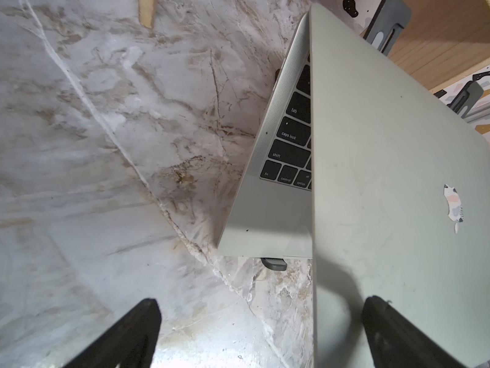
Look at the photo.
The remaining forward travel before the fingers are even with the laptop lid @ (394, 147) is 8 cm.
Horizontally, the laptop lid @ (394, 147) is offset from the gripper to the right.
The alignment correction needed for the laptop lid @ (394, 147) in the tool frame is 9 cm to the right and 5 cm up.
